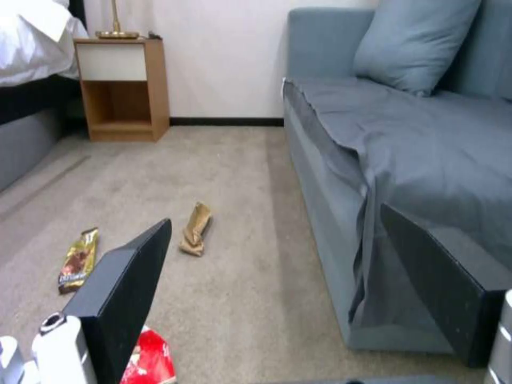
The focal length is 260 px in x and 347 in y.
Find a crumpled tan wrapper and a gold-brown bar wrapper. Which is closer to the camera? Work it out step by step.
Crumpled tan wrapper: at (196, 228), depth ≈ 81.8 cm
Gold-brown bar wrapper: at (78, 260), depth ≈ 71.8 cm
Depths: 71.8 < 81.8
Closer: gold-brown bar wrapper
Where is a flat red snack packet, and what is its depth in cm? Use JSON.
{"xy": [150, 362], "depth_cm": 47.6}
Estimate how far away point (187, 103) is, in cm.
183.3
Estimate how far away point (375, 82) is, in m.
1.26
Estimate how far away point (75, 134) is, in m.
1.66
